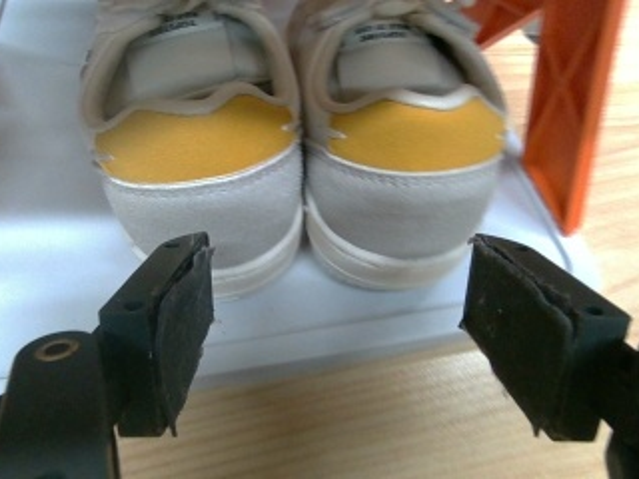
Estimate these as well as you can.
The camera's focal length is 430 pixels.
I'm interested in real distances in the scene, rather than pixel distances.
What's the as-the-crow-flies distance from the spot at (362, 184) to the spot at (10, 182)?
around 13.5 cm
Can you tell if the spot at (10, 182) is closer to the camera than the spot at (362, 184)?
no
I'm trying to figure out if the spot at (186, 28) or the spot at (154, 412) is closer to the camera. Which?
the spot at (154, 412)
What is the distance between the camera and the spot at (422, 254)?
around 13.3 cm
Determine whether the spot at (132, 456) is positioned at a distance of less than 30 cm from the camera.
yes
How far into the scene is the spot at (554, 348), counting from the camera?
around 7.4 cm
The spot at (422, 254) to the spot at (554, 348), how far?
around 6.2 cm
